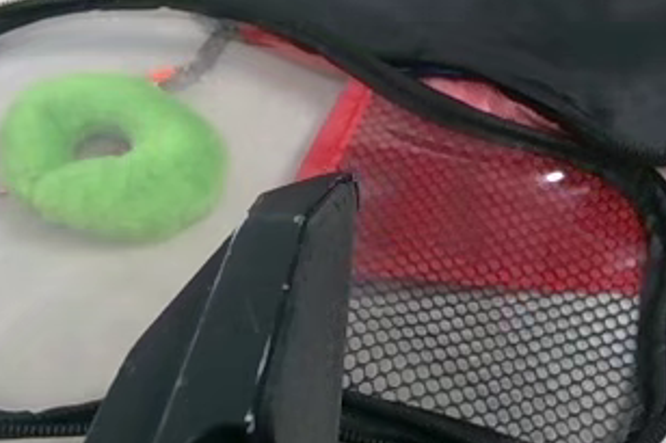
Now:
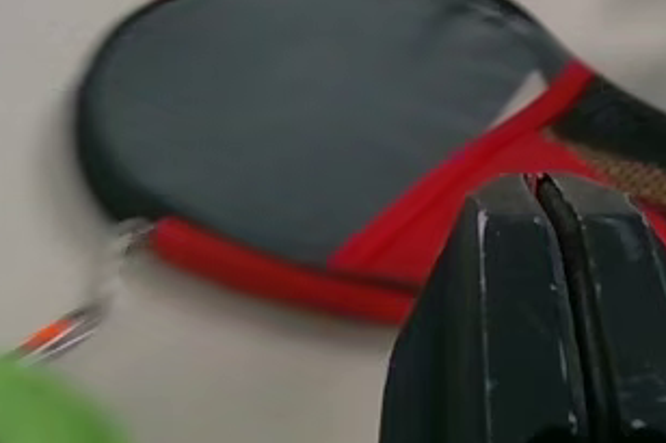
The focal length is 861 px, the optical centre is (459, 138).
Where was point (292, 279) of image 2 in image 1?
[352, 45]
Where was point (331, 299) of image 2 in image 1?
[380, 61]
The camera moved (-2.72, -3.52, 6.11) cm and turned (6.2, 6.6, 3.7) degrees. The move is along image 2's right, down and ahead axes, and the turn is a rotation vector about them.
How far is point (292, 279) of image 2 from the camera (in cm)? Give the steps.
Match in image 1: (352, 45)
Lens distortion: small
Corrected for the turn = (352, 45) rotated by (-6.2, -6.6, -3.7) degrees = (247, 148)
Shift in y = 148 - 279 = -131 px
Pixels from centre = 148 - 138 = 10 px
Depth = (focal length · move down - pixels from centre · move ahead) / shift = (861 · (-3.52) - 10 · 6.11) / (-131) = (-3030.72 - 61.1) / (-131) = -3091.82 / (-131) = 23.6 cm
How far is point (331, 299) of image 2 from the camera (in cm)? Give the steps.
Match in image 1: (380, 61)
Lens distortion: small
Corrected for the turn = (380, 61) rotated by (-6.2, -6.6, -3.7) degrees = (277, 162)
Shift in y = 162 - 299 = -137 px
Pixels from centre = 162 - 138 = 24 px
Depth = (focal length · move down - pixels from centre · move ahead) / shift = (861 · (-3.52) - 24 · 6.11) / (-137) = (-3030.72 - 146.64) / (-137) = -3177.36 / (-137) = 23.2 cm
